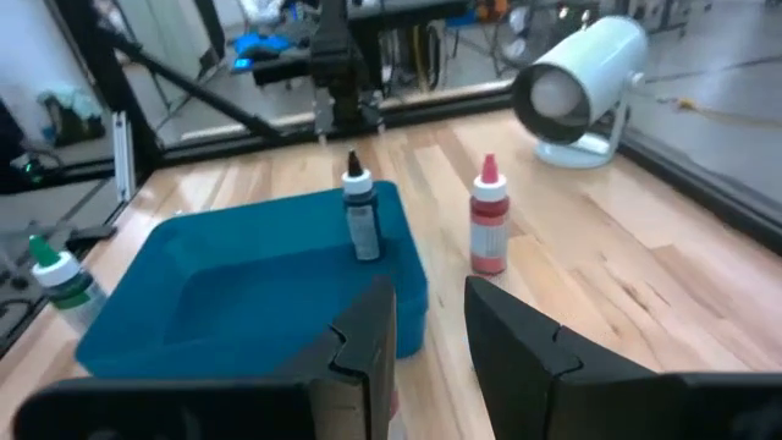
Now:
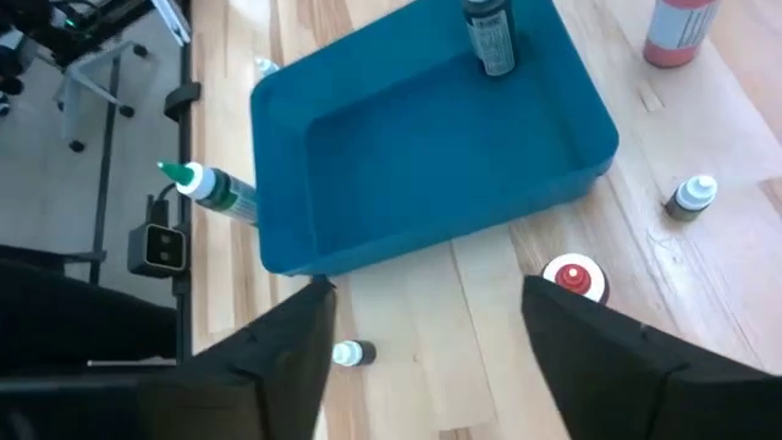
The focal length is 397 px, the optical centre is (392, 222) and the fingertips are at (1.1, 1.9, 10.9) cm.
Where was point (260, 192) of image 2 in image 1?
[112, 300]
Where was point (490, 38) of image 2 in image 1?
[360, 225]
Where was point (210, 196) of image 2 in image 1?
[61, 286]
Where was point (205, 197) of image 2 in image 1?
[55, 285]
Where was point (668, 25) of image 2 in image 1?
[479, 237]
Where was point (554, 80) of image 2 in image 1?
[404, 267]
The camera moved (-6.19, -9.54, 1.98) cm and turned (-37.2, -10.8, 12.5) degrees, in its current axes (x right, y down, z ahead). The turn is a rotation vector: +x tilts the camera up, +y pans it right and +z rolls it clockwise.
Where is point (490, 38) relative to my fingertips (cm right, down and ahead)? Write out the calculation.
Same point in image 1: (360, 225)
Lens distortion: small
Without the rotation = (360, 225) rotated by (37.2, 10.8, -12.5) degrees = (407, -73)
Disparity in y = -73 - 38 = -111 px
Pixels from centre = -73 - 222 = -295 px
Depth = (focal length * move down - pixels from centre * move ahead) / disparity = (397 * (-9.54) - (-295) * 1.98) / (-111) = (-3787.38 - (-584.1)) / (-111) = -3203.28 / (-111) = 28.9 cm
Right of the camera = (x - centre x) * depth / focal length = (490 - 392) * 28.9 / 397 = 7.1 cm
Down from the camera = (y - centre y) * depth / focal length = (38 - 222) * 28.9 / 397 = -13.4 cm
Offset = (right, down, depth) - fingertips = (7.1, -13.4, 28.9) - (1.1, 1.9, 10.9) = (6.0, -15.3, 18.0) cm
Between the fingers? no
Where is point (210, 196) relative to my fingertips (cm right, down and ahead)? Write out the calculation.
Same point in image 1: (61, 286)
Lens distortion: small
Without the rotation = (61, 286) rotated by (37.2, 10.8, -12.5) degrees = (151, 84)
Disparity in y = 84 - 196 = -112 px
Pixels from centre = 84 - 222 = -138 px
Depth = (focal length * move down - pixels from centre * move ahead) / disparity = (397 * (-9.54) - (-138) * 1.98) / (-112) = (-3787.38 - (-273.24)) / (-112) = -3514.14 / (-112) = 31.4 cm
Right of the camera = (x - centre x) * depth / focal length = (210 - 392) * 31.4 / 397 = -14.4 cm
Down from the camera = (y - centre y) * depth / focal length = (196 - 222) * 31.4 / 397 = -2.1 cm
Offset = (right, down, depth) - fingertips = (-14.4, -2.1, 31.4) - (1.1, 1.9, 10.9) = (-15.5, -4.0, 20.5) cm
Between the fingers? no
